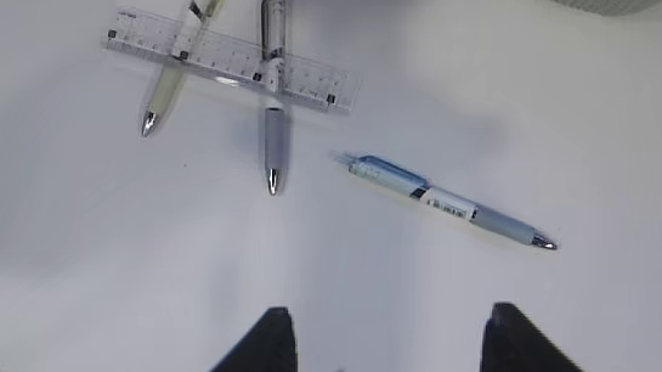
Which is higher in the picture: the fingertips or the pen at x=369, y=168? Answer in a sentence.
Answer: In the picture, the pen at x=369, y=168 appears higher than the fingertips.
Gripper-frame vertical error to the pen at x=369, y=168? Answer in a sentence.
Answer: Go 66 mm down.
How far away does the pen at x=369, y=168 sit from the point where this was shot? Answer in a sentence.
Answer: I'd say 375 mm.
